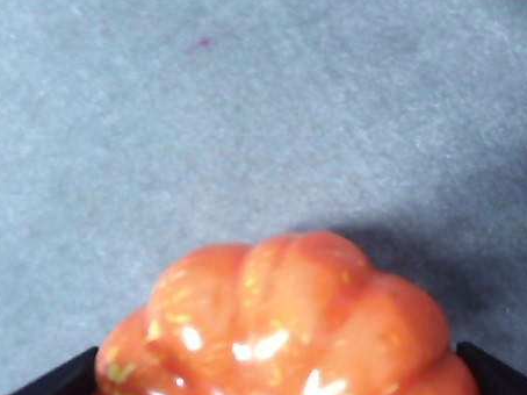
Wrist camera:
How far is the pumpkin from where the picture was taken? In cm, please. Roughly is fine. -> 8
